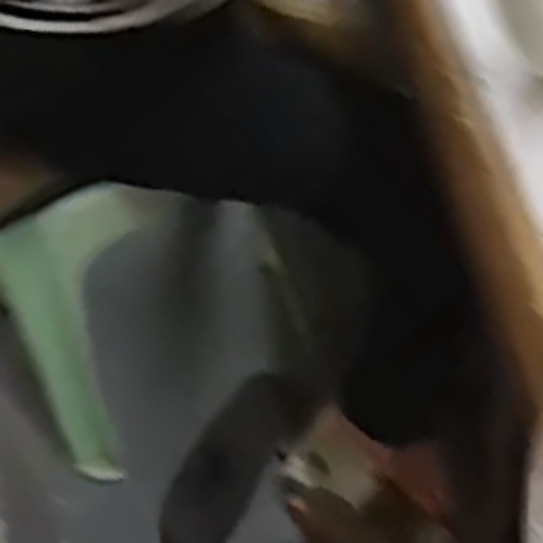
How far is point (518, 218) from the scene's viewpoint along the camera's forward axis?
524mm

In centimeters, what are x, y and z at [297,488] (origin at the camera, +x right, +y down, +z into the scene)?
(2.9, 23.0, 118.0)

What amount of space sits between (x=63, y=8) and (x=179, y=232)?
65.7 centimetres

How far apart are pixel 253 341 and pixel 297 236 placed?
0.151m

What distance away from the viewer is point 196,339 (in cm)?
144.9

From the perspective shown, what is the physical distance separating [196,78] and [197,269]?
1.943 ft

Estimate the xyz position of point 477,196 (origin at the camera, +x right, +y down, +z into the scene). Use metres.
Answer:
(0.106, -0.039, 0.547)

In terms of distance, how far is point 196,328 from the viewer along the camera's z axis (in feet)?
4.752

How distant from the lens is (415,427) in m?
1.121

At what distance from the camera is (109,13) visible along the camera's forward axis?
0.820 m

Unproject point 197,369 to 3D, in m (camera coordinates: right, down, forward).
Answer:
(-0.096, 0.127, 1.446)

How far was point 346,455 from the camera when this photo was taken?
1.156m

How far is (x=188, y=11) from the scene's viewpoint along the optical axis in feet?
2.755

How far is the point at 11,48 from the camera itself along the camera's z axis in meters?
0.848

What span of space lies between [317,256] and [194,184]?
1.458ft

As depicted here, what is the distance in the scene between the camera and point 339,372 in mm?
1172
